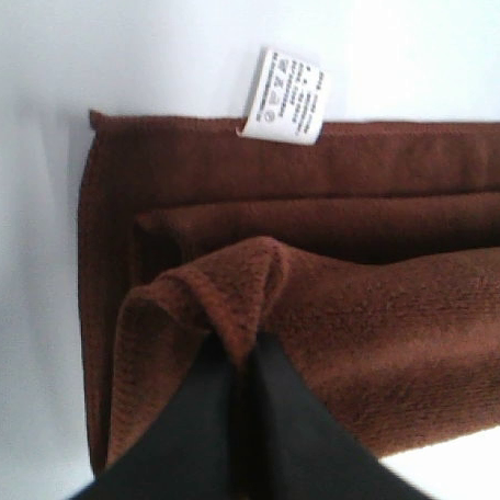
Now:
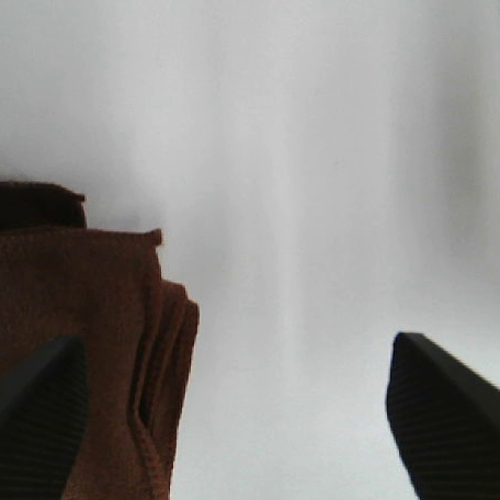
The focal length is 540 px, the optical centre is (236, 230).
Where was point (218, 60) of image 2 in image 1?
out of view
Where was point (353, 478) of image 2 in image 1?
out of view
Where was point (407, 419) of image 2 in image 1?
on the gripper
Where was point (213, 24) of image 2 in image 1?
out of view
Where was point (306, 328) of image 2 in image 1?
out of view
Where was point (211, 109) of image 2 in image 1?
out of view
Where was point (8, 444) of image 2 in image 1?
on the gripper
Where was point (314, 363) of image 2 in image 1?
out of view
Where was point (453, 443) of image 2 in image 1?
on the gripper
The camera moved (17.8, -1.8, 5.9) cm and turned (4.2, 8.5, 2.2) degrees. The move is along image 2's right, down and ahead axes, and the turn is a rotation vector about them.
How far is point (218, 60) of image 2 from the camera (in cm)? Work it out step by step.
Same point in image 1: out of view, so can't triangulate
Depth: about 26.3 cm
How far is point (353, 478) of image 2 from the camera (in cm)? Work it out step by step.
Same point in image 1: out of view, so can't triangulate
Depth: about 30.6 cm
